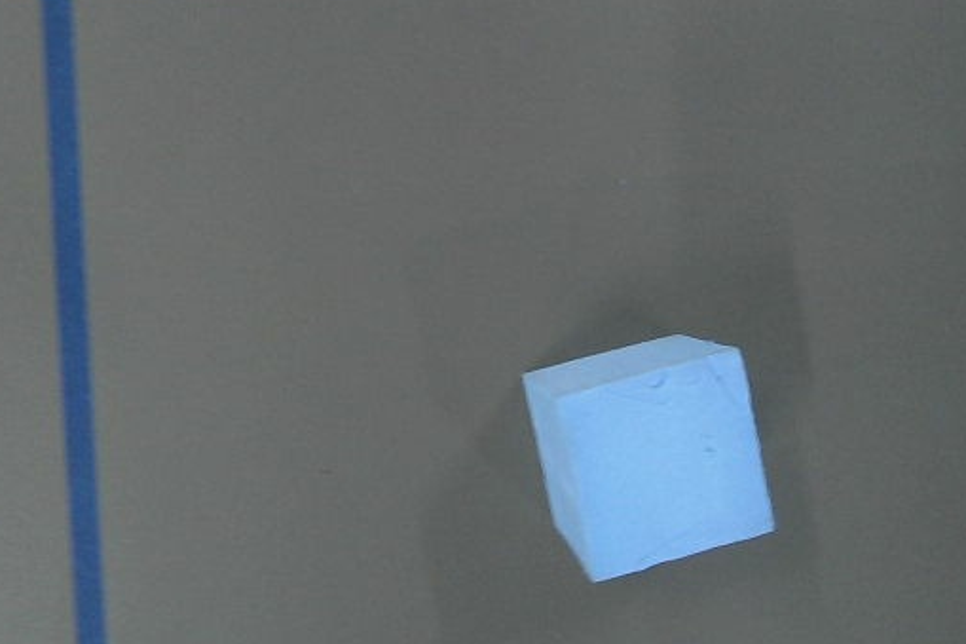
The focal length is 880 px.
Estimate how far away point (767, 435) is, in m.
0.340
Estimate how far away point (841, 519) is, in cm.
34.5
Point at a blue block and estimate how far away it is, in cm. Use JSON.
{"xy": [648, 443], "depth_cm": 27.0}
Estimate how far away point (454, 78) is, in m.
0.317
